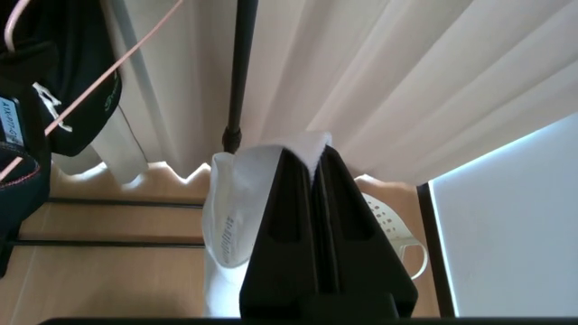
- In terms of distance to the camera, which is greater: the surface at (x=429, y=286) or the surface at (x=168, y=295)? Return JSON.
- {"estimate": "surface at (x=429, y=286)"}
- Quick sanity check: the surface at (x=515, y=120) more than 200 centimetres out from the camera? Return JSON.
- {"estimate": false}
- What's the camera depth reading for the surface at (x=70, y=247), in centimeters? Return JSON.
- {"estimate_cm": 112.2}
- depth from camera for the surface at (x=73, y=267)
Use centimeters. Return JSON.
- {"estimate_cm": 109.8}
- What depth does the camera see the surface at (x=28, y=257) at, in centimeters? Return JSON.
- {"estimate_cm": 107.5}
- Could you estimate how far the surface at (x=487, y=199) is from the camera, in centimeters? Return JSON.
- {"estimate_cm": 121.5}
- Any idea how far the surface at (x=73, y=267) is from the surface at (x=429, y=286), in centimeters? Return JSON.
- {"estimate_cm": 157.5}
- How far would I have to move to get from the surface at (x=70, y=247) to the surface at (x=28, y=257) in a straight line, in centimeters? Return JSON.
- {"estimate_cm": 13.4}
